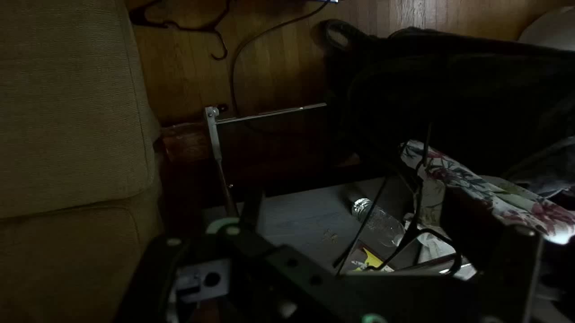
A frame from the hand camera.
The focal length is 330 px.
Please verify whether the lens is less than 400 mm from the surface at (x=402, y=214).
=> no
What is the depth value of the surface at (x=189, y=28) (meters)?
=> About 1.084 m.
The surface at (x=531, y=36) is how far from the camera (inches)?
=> It's roughly 56.2 in from the lens.
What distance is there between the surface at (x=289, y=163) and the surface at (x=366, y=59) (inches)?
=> Roughly 18.6 in in a straight line.
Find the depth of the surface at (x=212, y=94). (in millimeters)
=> Its depth is about 1157 mm.
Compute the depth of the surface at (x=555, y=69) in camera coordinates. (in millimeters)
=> I'd say 665 mm.
